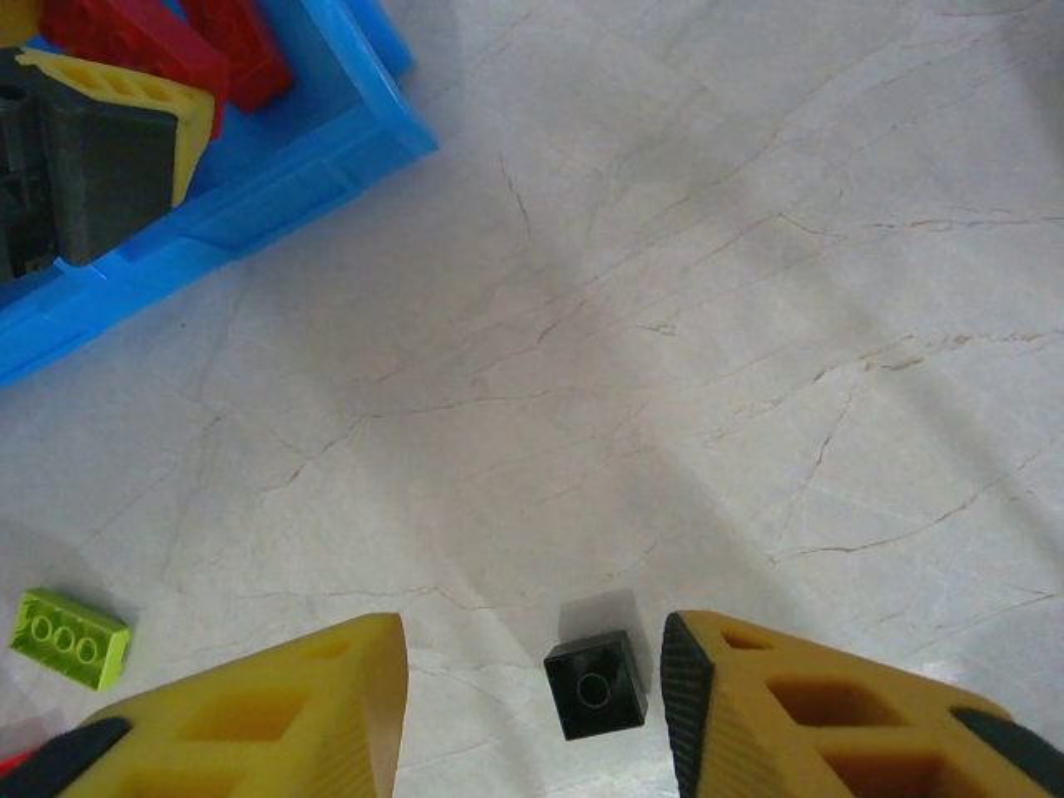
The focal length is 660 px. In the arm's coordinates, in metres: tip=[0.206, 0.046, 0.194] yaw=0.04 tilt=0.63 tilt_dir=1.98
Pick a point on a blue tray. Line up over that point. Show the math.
Blue tray: at (290, 162)
Where the gripper would land: (647, 536)
Gap right in the picture ≈ -0.132 m
Gap up in the picture ≈ 0.152 m
Picture right, in the arm's axes = (cos(yaw), sin(yaw)) = (cos(0.04), sin(0.04)) = (0.999, 0.040)
Picture up, in the arm's axes = (-sin(yaw), cos(yaw)) = (-0.040, 0.999)
Move = gap right · picture right + gap up · picture up = -0.132 · (0.999, 0.040) + 0.152 · (-0.040, 0.999) = (-0.138, 0.147) m
New position = tip + move = (0.206, 0.046) + (-0.138, 0.147) = (0.068, 0.193) m
Length of the move = √((-0.138)² + 0.147²) = 0.202 m
Already lined up (within 0.02 m)? 0.202 ≥ 0.02, so no
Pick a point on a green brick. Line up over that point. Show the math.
Green brick: at (64, 635)
Where the gripper would land: (647, 536)
Gap right in the picture ≈ -0.299 m
Gap up in the picture ≈ -0.053 m
Picture right, in the arm's axes = (cos(yaw), sin(yaw)) = (cos(0.04), sin(0.04)) = (0.999, 0.040)
Picture up, in the arm's axes = (-sin(yaw), cos(yaw)) = (-0.040, 0.999)
Move = gap right · picture right + gap up · picture up = -0.299 · (0.999, 0.040) + (-0.053) · (-0.040, 0.999) = (-0.297, -0.065) m
New position = tip + move = (0.206, 0.046) + (-0.297, -0.065) = (-0.091, -0.019) m
Length of the move = √((-0.297)² + (-0.065)²) = 0.304 m
Already lined up (within 0.02 m)? 0.304 ≥ 0.02, so no
